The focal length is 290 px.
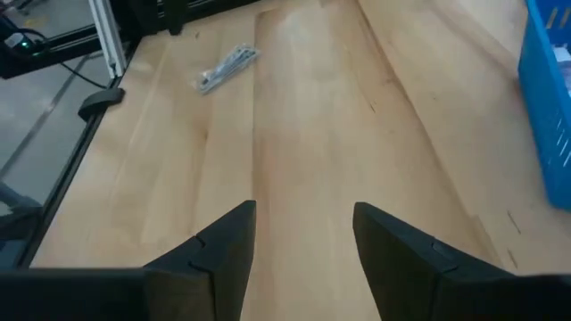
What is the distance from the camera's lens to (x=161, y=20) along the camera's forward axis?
456mm

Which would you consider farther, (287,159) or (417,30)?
(417,30)

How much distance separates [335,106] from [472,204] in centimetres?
13.1

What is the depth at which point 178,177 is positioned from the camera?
254 mm

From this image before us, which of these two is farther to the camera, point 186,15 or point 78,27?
point 78,27

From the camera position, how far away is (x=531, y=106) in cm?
19.6

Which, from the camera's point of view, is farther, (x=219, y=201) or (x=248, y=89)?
(x=248, y=89)

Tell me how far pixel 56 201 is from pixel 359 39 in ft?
1.136

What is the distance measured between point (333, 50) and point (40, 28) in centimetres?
55.2

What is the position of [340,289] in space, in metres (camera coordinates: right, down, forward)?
(0.033, 0.073, 0.166)

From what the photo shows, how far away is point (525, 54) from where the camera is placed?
0.205 m

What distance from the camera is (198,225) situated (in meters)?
0.219

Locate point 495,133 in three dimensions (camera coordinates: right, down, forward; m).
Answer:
(0.149, -0.021, 0.202)

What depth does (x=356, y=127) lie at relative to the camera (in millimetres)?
238

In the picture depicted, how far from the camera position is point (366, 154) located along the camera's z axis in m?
0.219

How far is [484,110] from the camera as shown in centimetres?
21.6

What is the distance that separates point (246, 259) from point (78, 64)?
559mm

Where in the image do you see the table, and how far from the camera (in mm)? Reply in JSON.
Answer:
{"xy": [299, 214], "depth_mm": 202}
